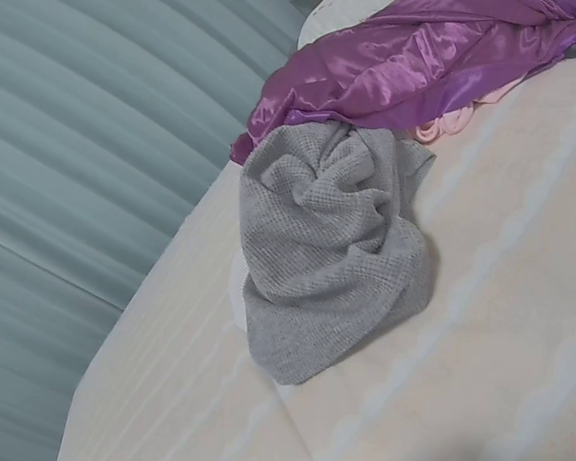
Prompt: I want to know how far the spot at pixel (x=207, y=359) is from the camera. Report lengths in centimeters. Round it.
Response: 37cm

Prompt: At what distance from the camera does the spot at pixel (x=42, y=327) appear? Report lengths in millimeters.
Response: 1310mm

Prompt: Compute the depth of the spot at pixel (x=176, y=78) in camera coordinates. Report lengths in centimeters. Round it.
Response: 128cm

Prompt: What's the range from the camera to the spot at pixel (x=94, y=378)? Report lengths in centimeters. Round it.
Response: 88cm

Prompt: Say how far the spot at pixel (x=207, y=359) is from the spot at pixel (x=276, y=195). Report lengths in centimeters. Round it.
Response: 24cm

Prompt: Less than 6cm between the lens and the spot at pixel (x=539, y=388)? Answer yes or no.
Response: no

